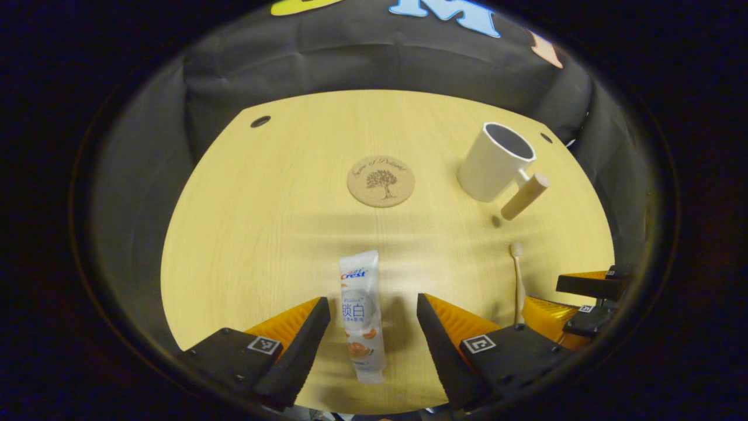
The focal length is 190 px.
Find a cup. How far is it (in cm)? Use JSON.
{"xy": [499, 156], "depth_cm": 17.1}
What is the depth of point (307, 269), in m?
0.194
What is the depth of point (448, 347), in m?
0.067
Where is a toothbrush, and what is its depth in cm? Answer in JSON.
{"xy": [515, 247], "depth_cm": 20.6}
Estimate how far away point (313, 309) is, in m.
0.119
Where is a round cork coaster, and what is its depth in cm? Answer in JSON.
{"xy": [380, 176], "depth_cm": 26.9}
